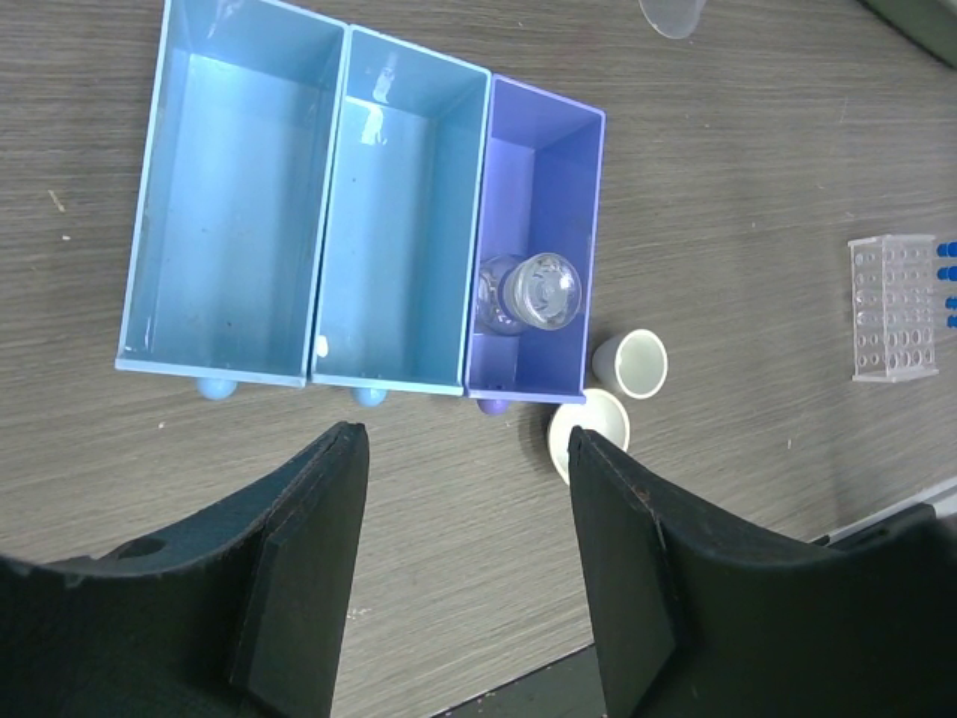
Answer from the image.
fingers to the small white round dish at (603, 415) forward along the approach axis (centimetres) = 15
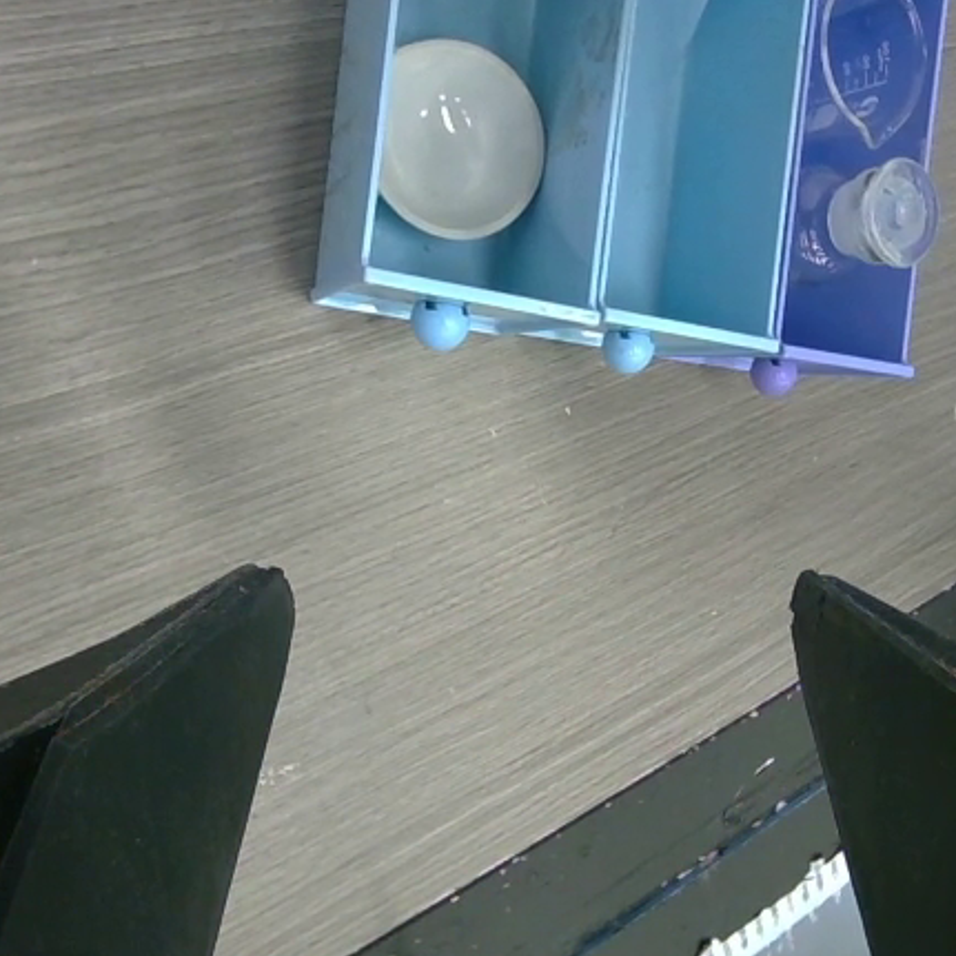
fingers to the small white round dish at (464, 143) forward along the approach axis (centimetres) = 20
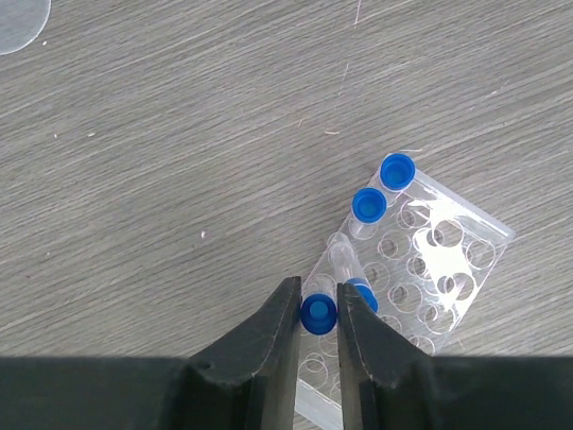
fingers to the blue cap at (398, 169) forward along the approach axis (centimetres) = 7
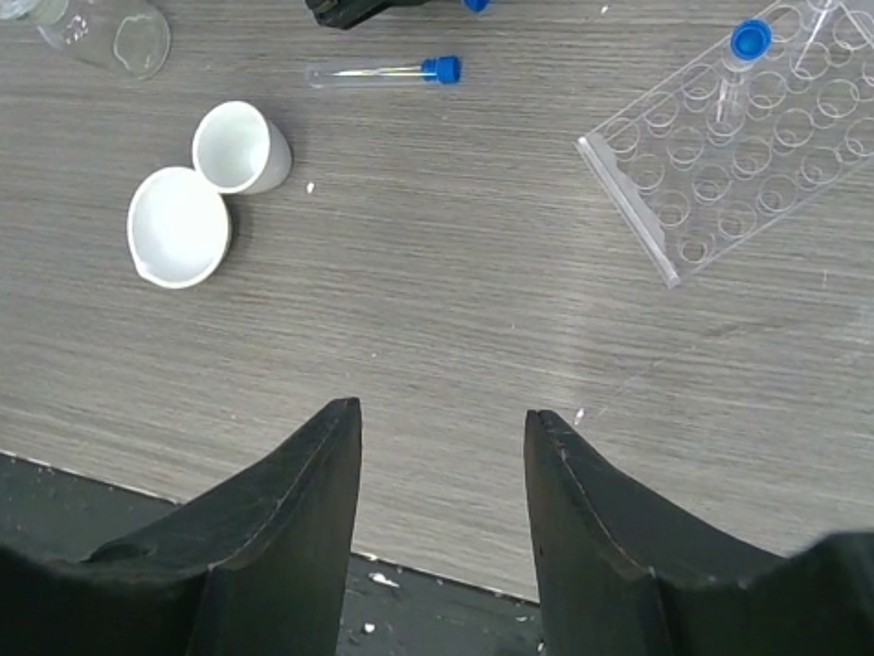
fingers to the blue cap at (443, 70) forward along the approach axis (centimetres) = 24
